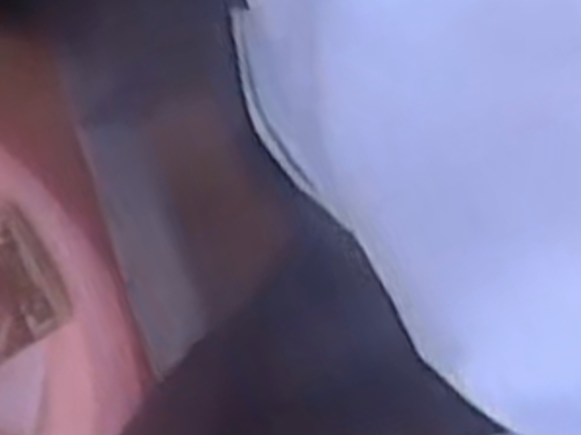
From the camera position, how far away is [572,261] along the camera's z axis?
0.257 meters

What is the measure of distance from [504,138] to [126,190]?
0.513m

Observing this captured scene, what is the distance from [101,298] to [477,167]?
21.42 inches

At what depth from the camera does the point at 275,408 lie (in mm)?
534

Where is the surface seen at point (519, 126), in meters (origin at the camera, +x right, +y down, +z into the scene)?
(0.038, -0.015, 0.249)

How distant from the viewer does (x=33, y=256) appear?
794 mm

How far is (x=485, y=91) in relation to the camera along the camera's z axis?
0.252 meters

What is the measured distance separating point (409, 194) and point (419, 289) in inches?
1.08

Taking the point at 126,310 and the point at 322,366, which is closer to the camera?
the point at 322,366

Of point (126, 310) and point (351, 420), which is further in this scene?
point (126, 310)

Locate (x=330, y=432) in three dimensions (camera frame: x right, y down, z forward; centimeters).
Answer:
(1.4, 7.6, 52.7)

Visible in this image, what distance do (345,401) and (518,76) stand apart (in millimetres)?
302

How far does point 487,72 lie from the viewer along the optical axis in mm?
248

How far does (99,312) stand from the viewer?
79.1 centimetres

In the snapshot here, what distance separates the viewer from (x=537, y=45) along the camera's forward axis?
0.770ft

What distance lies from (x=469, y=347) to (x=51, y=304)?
519 mm

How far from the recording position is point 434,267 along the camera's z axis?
0.990 feet

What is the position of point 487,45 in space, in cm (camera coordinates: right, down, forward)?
(3.2, -2.8, 24.4)

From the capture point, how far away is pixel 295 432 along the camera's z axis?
0.529 metres

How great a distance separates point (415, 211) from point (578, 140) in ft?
0.206
